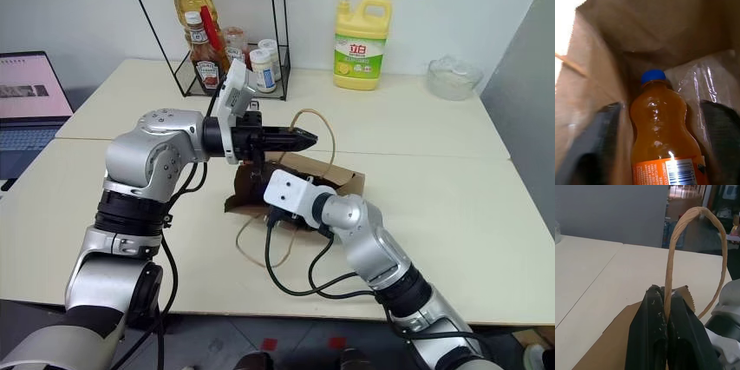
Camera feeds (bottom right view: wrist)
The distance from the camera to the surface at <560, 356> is 10.3 inches.
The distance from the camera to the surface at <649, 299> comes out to 2.9 inches.
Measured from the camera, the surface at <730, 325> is 5.8 inches away.
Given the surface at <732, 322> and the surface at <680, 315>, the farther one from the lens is the surface at <732, 322>.
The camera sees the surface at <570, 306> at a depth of 14.1 inches.
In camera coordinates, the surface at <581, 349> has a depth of 10.8 inches.
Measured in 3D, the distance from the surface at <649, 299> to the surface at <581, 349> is 10.3 inches.
